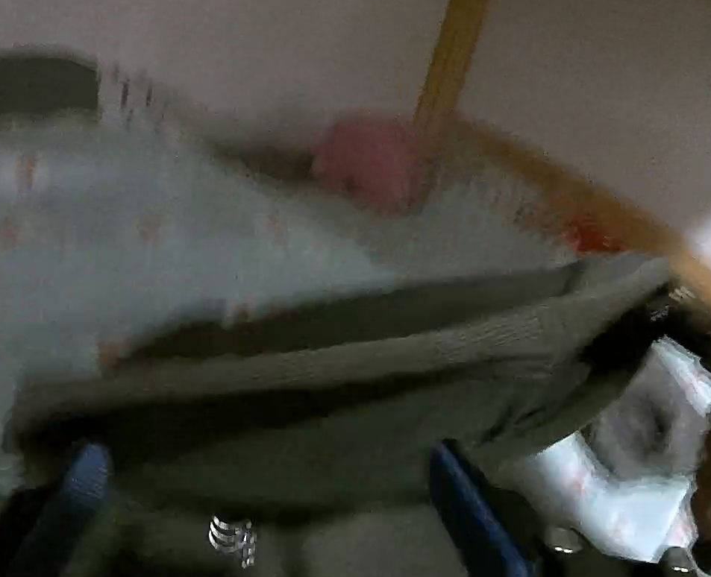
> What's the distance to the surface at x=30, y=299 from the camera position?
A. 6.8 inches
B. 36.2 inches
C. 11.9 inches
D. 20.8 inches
C.
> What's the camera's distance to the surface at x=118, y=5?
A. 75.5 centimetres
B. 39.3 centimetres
A.
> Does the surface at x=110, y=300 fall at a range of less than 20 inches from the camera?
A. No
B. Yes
B.
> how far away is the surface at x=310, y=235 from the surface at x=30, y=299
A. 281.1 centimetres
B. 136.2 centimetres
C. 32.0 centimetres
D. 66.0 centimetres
C.
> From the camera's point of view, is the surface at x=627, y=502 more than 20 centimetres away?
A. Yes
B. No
A.
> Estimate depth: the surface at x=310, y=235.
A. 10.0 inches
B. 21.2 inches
B.
